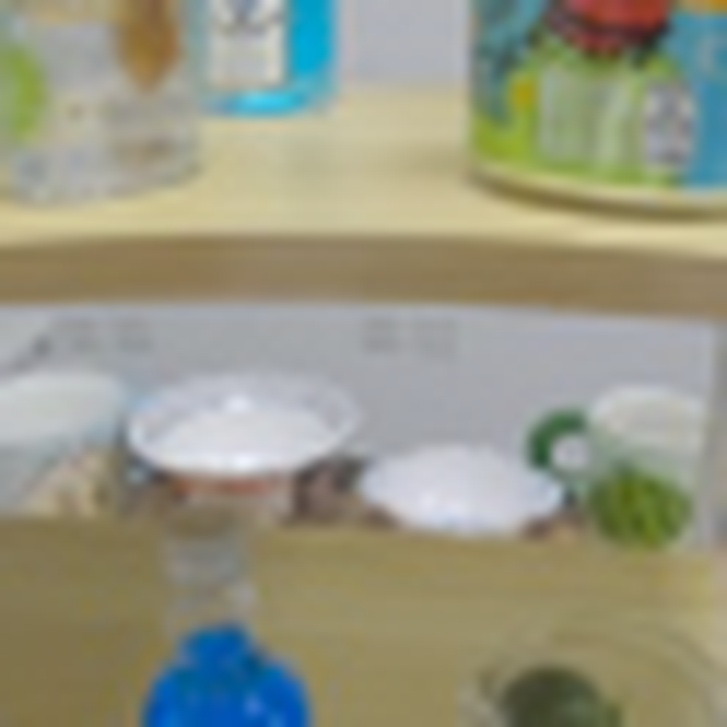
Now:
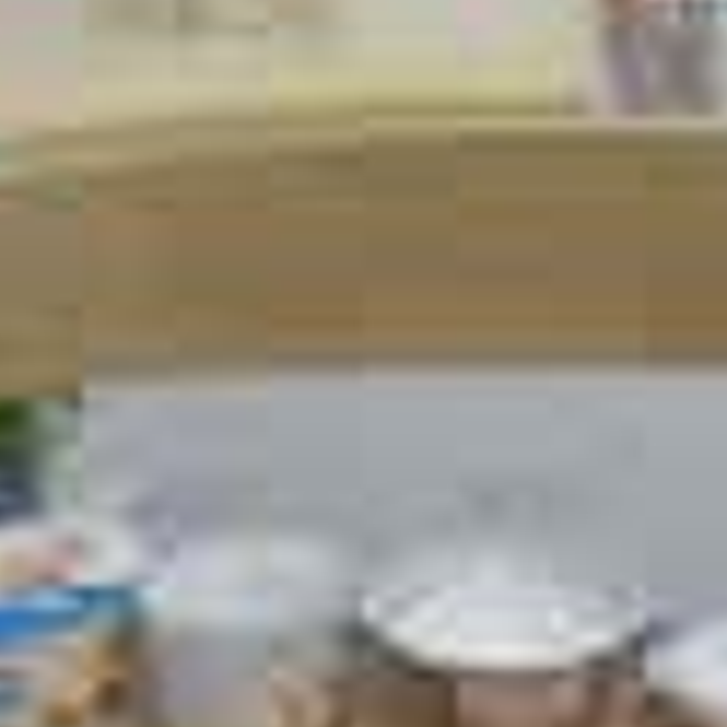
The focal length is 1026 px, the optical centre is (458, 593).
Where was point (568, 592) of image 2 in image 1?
[303, 419]
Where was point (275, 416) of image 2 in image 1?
hidden
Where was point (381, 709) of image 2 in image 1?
[156, 512]
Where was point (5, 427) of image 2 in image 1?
out of view
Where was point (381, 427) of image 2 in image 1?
hidden
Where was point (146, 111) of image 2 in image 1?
out of view
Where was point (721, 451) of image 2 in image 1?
hidden
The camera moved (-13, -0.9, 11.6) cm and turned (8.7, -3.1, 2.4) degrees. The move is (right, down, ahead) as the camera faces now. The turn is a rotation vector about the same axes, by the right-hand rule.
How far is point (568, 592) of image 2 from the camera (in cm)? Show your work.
In image 1: (303, 419)
Lens distortion: small
Corrected for the turn = (303, 419) rotated by (-8.7, 3.1, -2.4) degrees = (357, 582)
Disparity in x = 357 − 568 = -211 px
Pixels from centre = 357 − 458 = -101 px
Depth = (focal length × move right − pixels from centre × move ahead) / disparity = (1026 × (-13) − (-101) × 11.6) / (-211) = (-13338 − (-1171.6)) / (-211) = -12166.4 / (-211) = 57.7 cm
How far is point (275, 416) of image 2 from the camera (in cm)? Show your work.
In image 1: hidden, so can't triangulate
Depth by eye ≈ 196.1 cm
